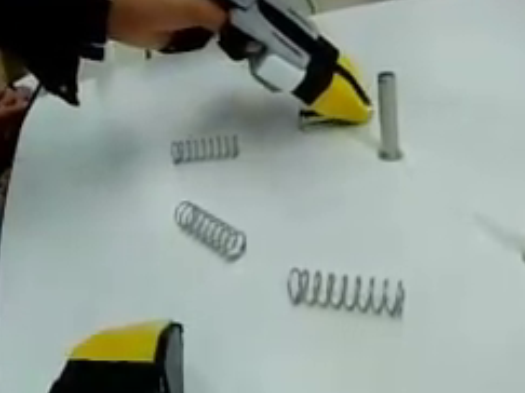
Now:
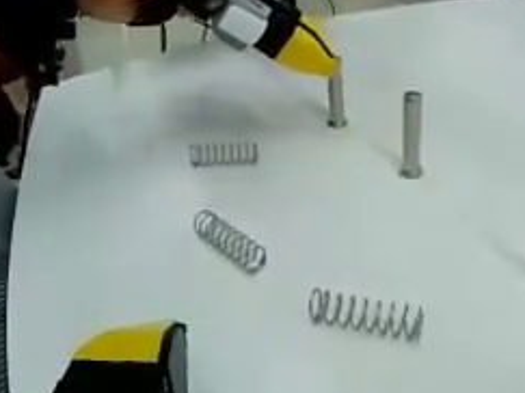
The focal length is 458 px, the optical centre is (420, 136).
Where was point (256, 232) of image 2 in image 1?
[235, 219]
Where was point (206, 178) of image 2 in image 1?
[188, 173]
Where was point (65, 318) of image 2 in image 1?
[53, 315]
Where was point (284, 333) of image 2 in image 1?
[268, 318]
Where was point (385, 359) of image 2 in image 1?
[369, 337]
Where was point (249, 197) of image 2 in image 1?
[230, 188]
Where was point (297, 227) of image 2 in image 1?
[278, 214]
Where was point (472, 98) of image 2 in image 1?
[452, 83]
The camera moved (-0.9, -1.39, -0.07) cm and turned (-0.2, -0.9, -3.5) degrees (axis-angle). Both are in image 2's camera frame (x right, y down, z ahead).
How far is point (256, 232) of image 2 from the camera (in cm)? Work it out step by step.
Match in image 1: (235, 219)
Lens distortion: too large to triangulate
Depth ~ 24.8 cm
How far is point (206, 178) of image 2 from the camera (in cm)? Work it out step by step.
Match in image 1: (188, 173)
Lens distortion: too large to triangulate
Depth ~ 29.3 cm
